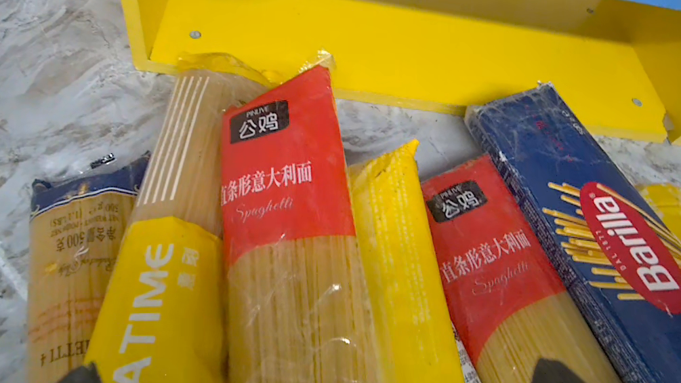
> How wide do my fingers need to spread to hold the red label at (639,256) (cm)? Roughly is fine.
I'd say 3 cm.
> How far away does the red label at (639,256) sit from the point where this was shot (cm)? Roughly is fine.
It's roughly 27 cm from the lens.
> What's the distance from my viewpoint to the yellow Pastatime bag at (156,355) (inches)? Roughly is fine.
Maybe 8 in.
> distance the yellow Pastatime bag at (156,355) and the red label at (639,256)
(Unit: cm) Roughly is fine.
Around 27 cm.
